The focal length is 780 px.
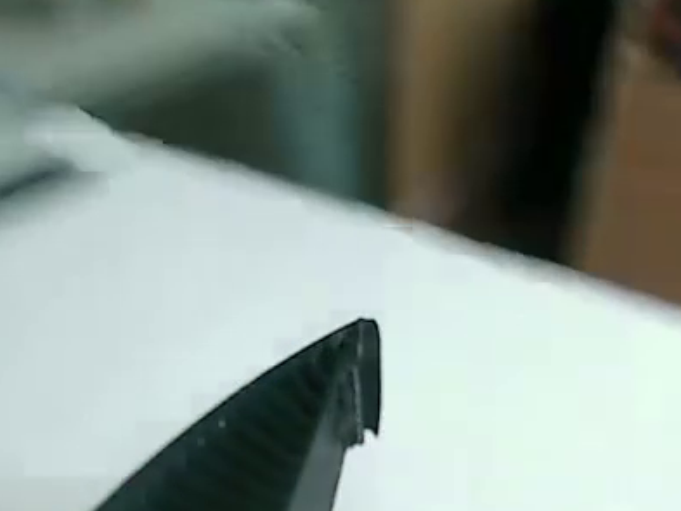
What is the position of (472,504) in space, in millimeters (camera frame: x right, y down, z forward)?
(66, 125, 396)

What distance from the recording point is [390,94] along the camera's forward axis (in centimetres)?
120.7

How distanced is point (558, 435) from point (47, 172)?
0.47 m

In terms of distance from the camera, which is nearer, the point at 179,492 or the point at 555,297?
the point at 179,492

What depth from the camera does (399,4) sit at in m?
1.14

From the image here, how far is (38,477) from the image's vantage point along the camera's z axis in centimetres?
42.8

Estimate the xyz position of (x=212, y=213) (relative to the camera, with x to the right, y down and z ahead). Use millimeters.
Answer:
(-98, -32, 611)

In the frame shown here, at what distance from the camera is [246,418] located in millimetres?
109

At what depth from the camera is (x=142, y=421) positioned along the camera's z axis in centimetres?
45.6

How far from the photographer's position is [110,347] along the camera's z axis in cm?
50.7

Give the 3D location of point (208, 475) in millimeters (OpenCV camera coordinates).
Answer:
(-16, 27, 98)

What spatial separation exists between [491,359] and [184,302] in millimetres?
208

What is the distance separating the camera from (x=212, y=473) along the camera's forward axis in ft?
0.32

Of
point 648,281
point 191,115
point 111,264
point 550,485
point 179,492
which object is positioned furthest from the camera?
point 648,281

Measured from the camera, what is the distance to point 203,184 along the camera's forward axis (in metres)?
0.65

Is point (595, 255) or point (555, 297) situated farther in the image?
point (595, 255)

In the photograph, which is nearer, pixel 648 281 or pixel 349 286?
pixel 349 286

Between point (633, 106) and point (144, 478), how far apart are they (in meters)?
1.19

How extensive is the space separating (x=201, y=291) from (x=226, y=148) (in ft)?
1.63

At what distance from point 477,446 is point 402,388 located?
58 millimetres

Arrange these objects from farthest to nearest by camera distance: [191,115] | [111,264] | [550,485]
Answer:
[191,115]
[111,264]
[550,485]

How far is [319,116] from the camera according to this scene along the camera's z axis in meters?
1.14

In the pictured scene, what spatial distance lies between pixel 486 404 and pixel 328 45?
2.494 feet
